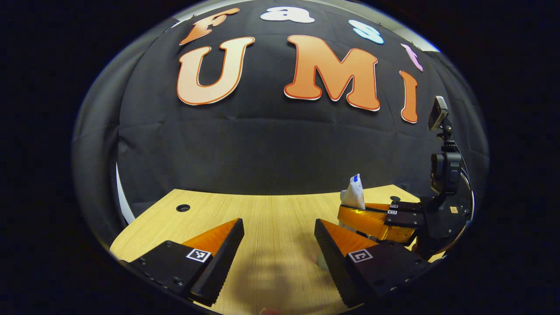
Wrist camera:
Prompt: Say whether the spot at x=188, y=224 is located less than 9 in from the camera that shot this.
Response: no

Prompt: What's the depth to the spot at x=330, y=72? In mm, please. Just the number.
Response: 376

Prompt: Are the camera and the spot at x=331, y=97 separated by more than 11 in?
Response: yes

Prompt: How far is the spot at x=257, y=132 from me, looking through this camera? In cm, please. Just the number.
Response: 44.8

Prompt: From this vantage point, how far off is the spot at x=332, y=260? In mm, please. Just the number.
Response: 77

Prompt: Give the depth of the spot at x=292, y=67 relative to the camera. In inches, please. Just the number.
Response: 14.7

